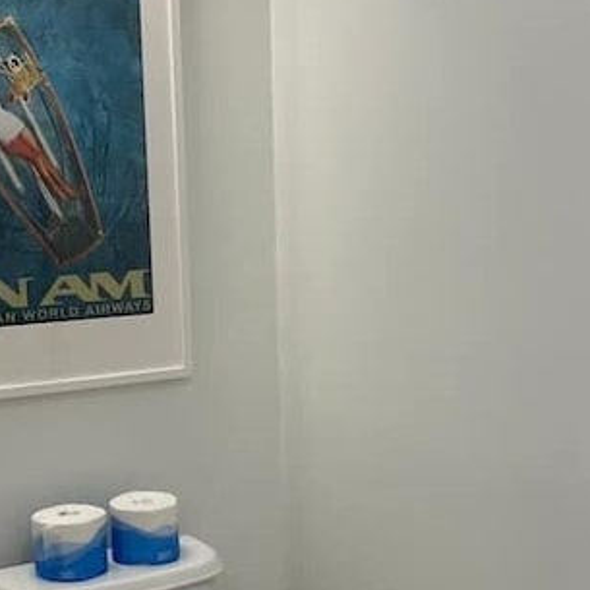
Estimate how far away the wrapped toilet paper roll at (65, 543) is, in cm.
233.6
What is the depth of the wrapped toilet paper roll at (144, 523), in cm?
242.2
